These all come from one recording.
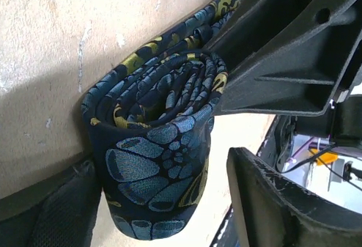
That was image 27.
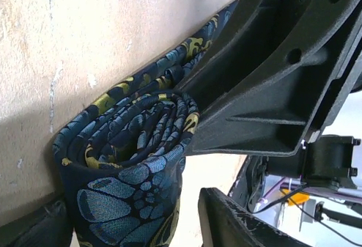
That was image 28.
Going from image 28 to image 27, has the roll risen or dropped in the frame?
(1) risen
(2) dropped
1
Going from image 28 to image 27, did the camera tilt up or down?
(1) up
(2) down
2
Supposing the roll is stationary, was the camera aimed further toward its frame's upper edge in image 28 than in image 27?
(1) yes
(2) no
1
